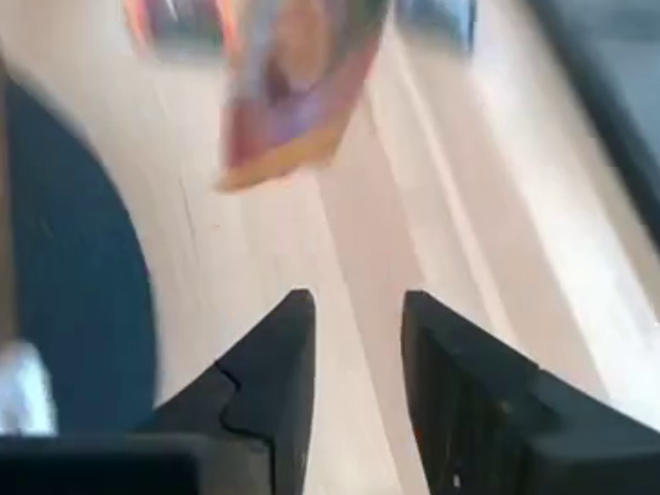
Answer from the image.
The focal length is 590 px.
I'd like the distance from the camera to pixel x=127, y=272. Answer in millimetres.
263 millimeters.
am i right that pixel x=572, y=69 is further from camera than pixel x=2, y=67
Reply YES or NO.
YES.
Distance of pixel x=127, y=272 relative to pixel x=2, y=67 (millimetres)?
130 millimeters.
I'm trying to figure out if pixel x=127, y=222 or pixel x=38, y=4 is closer to the camera. Which?
Pixel x=127, y=222.
I need to know which is nearer the camera, pixel x=519, y=396 or pixel x=582, y=287.
Pixel x=519, y=396.
How far do you reckon pixel x=582, y=287 is from pixel x=38, y=4 (millimetres)?
360 millimeters.
Now find how far pixel x=572, y=69 is from pixel x=127, y=222. Answer in millimetres.
373 millimeters.
